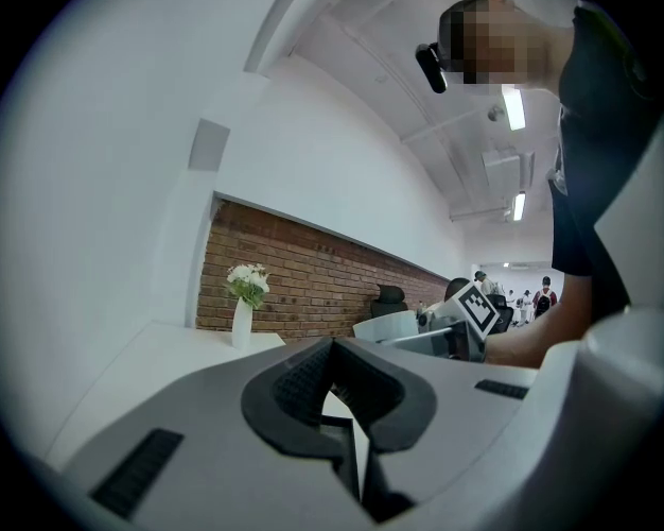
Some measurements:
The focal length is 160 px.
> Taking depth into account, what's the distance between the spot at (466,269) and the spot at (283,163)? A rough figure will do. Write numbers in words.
five hundred twenty-five centimetres
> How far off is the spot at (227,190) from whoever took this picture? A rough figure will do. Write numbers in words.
sixty-seven centimetres
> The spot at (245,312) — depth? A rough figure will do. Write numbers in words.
fifty-five centimetres
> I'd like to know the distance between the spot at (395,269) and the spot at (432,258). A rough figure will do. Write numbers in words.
eighty-eight centimetres
